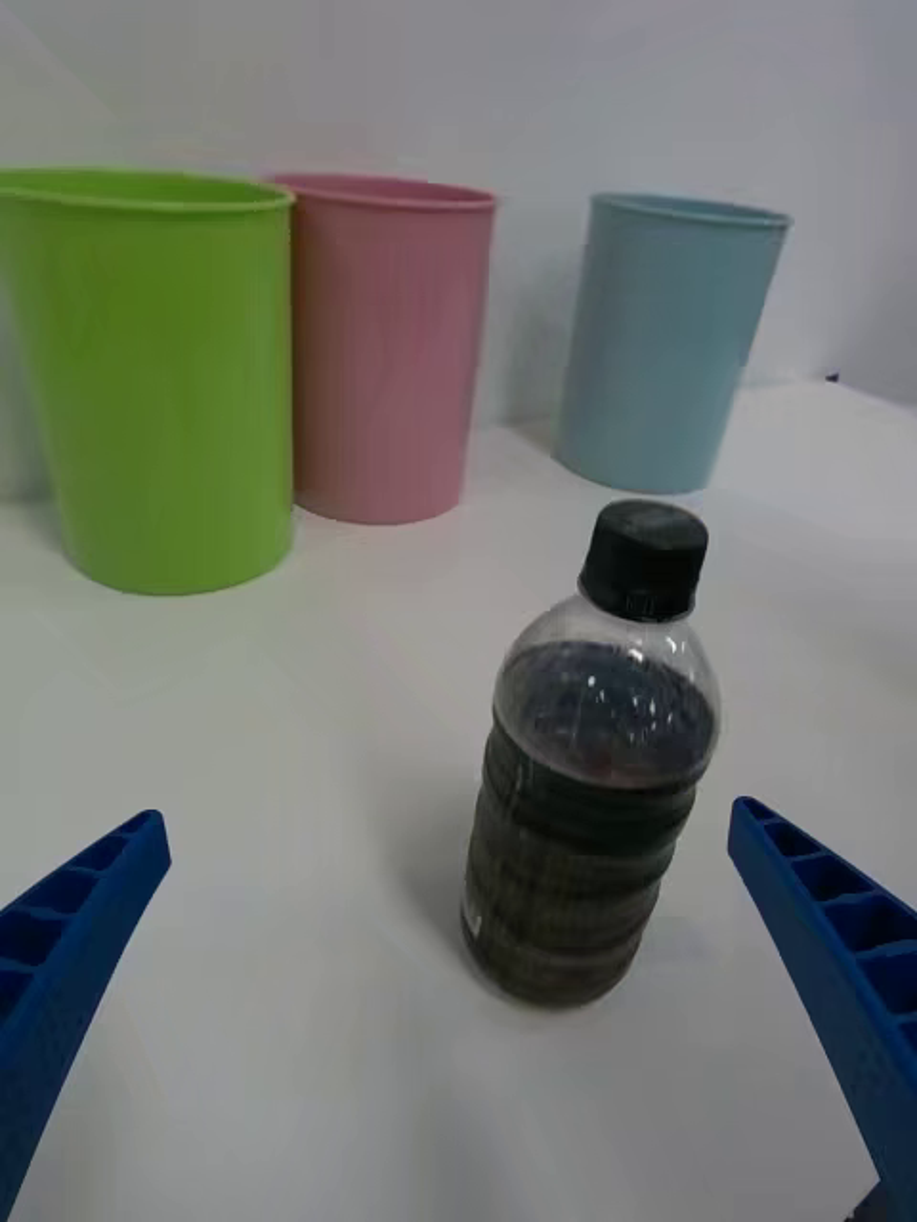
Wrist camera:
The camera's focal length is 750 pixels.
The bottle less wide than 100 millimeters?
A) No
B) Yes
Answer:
B) Yes
